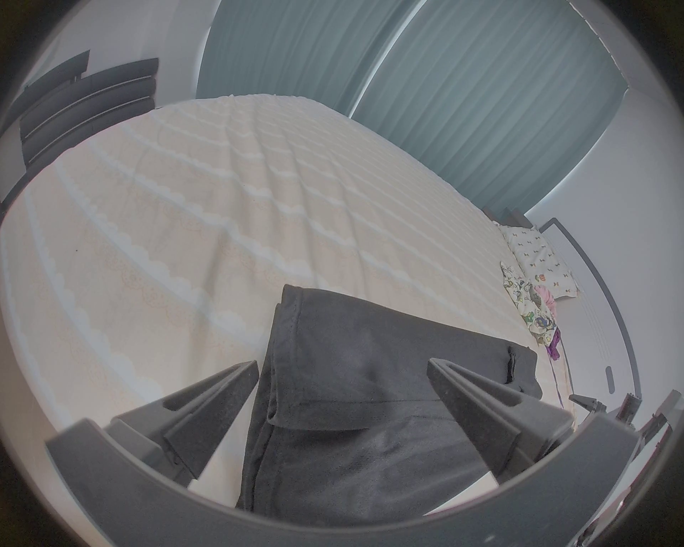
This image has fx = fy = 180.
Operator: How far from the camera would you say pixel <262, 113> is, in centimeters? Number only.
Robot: 40.9
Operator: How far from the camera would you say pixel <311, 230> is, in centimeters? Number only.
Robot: 22.2
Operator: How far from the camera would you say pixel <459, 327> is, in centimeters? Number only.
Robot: 25.5
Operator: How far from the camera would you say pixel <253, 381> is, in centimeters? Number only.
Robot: 8.8
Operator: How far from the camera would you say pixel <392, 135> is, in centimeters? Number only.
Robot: 119.2
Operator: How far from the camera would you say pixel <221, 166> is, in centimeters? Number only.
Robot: 21.6
